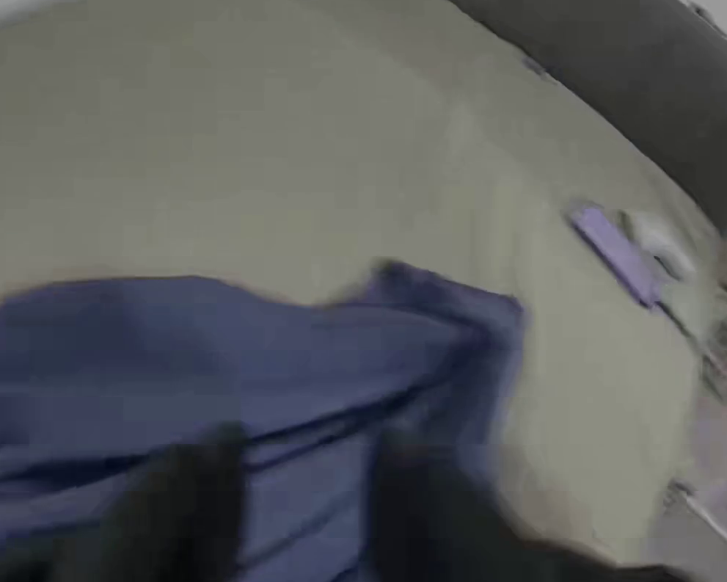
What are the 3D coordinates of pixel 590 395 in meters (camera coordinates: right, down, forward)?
(0.230, 0.108, 0.377)

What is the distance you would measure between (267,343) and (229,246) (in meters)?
0.103

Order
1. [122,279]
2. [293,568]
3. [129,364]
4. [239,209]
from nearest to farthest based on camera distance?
[293,568] → [129,364] → [122,279] → [239,209]

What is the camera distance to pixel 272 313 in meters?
0.314

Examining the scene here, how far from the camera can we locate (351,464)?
257 mm

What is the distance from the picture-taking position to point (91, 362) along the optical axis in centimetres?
24.1

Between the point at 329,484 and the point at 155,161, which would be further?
the point at 155,161

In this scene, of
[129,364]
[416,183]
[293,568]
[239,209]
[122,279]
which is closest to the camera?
[293,568]

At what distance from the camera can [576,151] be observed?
586 mm

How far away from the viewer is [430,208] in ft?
1.445

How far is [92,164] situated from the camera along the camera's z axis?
1.149 ft

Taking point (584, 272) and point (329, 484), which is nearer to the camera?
point (329, 484)

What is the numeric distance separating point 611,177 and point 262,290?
1.867 ft

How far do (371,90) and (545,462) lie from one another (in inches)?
19.41

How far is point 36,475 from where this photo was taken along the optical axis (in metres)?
0.191

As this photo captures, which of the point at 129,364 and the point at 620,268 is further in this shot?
the point at 620,268

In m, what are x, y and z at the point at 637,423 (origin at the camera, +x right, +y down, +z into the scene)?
(0.297, 0.146, 0.377)

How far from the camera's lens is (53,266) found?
0.940 feet

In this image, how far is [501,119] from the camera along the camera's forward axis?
0.569 metres

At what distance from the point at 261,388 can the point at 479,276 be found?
24.6 cm

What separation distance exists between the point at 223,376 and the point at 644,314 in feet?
1.636

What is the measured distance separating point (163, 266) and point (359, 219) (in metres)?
0.191

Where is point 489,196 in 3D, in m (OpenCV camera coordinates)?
(0.153, -0.111, 0.478)
